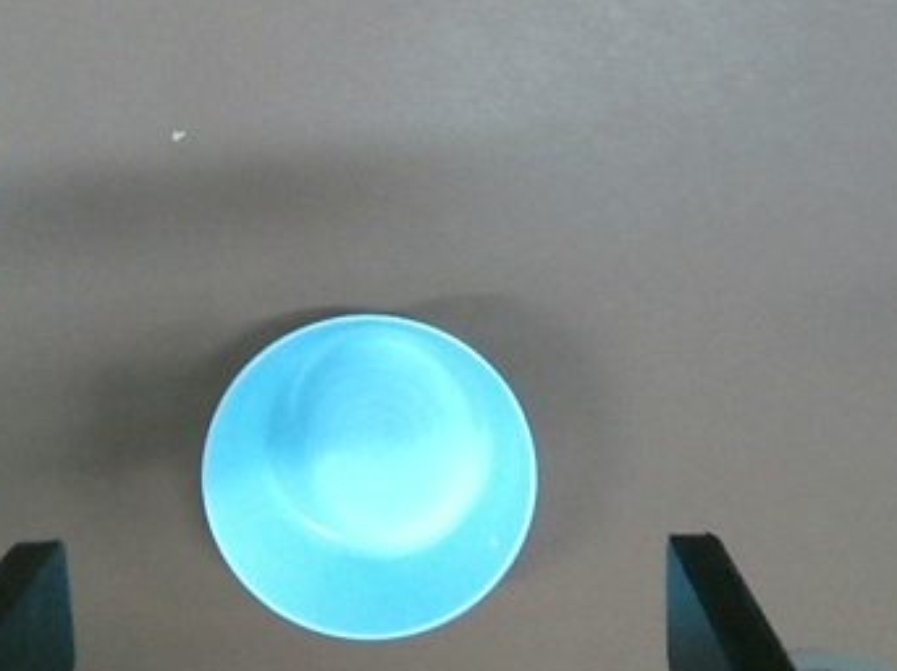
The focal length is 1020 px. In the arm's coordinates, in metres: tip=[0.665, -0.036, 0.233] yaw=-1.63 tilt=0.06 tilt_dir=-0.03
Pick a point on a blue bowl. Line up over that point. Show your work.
Blue bowl: at (368, 473)
Going straight down, the gripper lands at: (402, 326)
Gap right in the image ≈ -0.015 m
Gap up in the image ≈ -0.063 m
Image right, in the arm's axes = (cos(yaw), sin(yaw)) = (cos(-1.63), sin(-1.63)) = (-0.059, -0.998)
Image up, in the arm's axes = (-sin(yaw), cos(yaw)) = (0.998, -0.059)
Move = gap right × image right + gap up × image up = -0.015 × (-0.059, -0.998) + (-0.063) × (0.998, -0.059) = (-0.062, 0.019) m
Goal = tip + move = (0.665, -0.036) + (-0.062, 0.019) = (0.603, -0.017) m
Distance to move = √((-0.062)² + 0.019²) = 0.065 m
Lined up before moving (within 0.02 m)? 0.065 ≥ 0.02, so no
